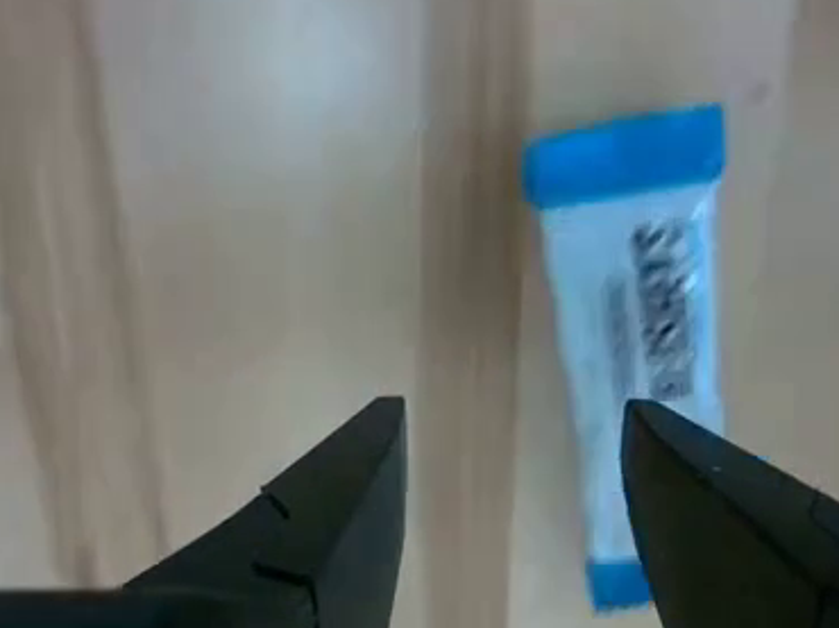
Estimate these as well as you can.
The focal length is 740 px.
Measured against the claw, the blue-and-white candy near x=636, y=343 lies right.
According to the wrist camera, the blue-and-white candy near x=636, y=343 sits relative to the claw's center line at 0.7 centimetres up.
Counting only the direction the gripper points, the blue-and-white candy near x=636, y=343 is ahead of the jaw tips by 2.1 centimetres.
